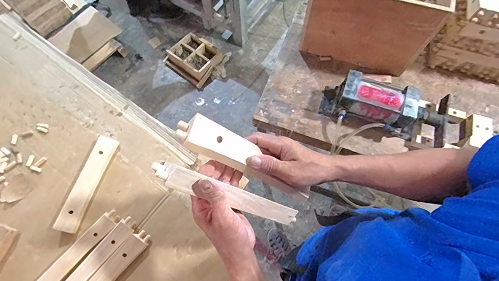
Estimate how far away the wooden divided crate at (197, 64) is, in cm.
177.8
